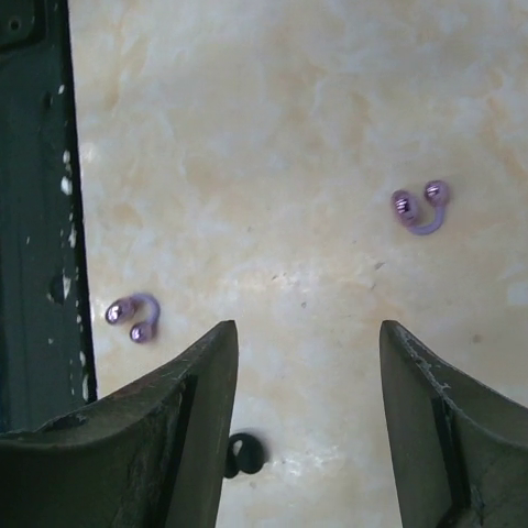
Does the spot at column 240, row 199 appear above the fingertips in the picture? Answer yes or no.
yes

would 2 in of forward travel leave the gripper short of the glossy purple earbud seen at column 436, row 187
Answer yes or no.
yes

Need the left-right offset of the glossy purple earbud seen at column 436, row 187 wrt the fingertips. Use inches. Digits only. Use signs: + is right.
2.5

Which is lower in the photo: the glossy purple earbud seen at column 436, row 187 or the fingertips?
the fingertips

